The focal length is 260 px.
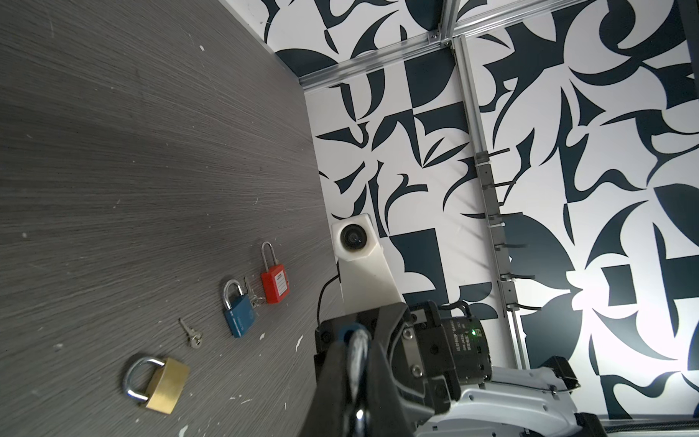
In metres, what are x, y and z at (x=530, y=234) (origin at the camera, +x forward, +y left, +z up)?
(0.677, -0.478, -0.040)

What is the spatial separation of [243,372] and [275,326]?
0.279ft

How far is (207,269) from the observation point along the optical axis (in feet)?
0.989

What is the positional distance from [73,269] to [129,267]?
0.037 meters

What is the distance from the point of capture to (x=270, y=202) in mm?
456

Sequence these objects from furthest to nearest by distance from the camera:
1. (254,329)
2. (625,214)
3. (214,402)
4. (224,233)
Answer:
(625,214)
(254,329)
(224,233)
(214,402)

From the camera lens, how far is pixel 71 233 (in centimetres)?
18.9

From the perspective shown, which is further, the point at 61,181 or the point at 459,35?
the point at 459,35

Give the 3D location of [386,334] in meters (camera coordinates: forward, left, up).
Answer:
(0.158, -0.023, -0.066)

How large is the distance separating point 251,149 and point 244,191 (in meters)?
0.077

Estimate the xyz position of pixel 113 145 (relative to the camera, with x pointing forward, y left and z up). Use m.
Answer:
(0.226, 0.207, 0.060)

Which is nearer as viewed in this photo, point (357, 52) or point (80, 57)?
point (80, 57)

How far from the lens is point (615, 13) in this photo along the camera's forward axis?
0.602 meters

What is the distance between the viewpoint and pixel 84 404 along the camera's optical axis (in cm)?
18.3

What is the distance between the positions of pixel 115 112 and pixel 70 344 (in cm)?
17.8

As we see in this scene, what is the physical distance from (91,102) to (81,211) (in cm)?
8.8

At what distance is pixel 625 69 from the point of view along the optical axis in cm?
60.5

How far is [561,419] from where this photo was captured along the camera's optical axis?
0.299 m

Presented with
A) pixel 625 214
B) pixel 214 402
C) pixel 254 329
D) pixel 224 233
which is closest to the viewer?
pixel 214 402

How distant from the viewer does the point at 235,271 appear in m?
0.345

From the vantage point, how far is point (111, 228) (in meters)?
0.214

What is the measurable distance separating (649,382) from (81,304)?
3.568 ft
